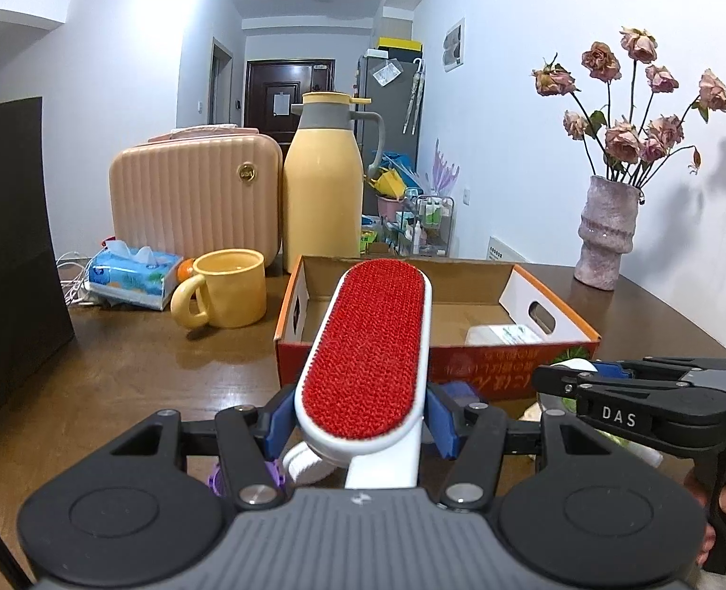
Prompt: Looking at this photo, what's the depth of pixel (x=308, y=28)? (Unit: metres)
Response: 3.67 metres

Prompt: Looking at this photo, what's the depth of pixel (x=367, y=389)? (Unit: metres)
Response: 0.13 metres

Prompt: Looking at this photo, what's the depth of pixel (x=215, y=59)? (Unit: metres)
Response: 3.01 metres

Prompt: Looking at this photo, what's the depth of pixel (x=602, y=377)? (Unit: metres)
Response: 0.16 metres

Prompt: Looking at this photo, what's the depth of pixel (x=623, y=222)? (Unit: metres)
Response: 0.58 metres

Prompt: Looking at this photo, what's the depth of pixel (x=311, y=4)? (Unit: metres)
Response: 3.09 metres

